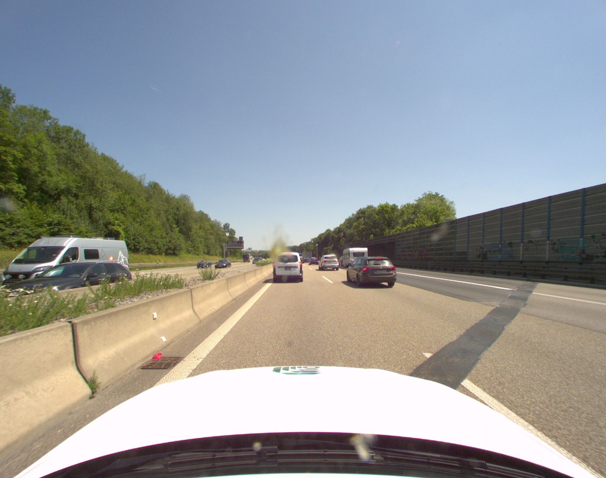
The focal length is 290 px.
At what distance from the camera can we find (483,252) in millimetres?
24152

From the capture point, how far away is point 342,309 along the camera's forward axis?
26.0 ft

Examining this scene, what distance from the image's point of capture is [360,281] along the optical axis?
13803 mm

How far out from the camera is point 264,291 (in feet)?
40.0

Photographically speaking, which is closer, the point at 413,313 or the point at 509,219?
the point at 413,313

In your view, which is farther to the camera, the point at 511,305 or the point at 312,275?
the point at 312,275

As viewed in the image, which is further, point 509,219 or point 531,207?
point 509,219

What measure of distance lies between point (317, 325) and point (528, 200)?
20535 millimetres

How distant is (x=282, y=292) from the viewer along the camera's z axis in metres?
11.8

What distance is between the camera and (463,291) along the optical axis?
455 inches

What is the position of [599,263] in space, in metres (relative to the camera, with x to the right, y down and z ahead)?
(14.97, 1.28, 15.17)

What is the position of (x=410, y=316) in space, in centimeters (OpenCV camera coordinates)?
(256, 186, 694)

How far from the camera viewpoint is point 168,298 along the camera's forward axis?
5.36 m

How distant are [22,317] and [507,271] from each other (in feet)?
84.6

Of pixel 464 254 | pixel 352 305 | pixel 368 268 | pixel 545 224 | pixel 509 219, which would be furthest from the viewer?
pixel 464 254

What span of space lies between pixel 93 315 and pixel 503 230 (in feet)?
83.8

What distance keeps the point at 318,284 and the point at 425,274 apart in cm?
1130

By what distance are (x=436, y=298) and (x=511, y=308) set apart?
2212mm

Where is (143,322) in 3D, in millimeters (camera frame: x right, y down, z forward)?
(-2512, 1294, 4358)

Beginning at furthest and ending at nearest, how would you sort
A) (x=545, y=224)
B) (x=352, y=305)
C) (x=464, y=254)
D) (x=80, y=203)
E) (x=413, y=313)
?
(x=80, y=203) > (x=464, y=254) > (x=545, y=224) > (x=352, y=305) > (x=413, y=313)

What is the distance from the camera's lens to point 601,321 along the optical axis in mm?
6474

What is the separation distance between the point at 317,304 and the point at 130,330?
18.4ft

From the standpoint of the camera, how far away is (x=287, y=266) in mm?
16226
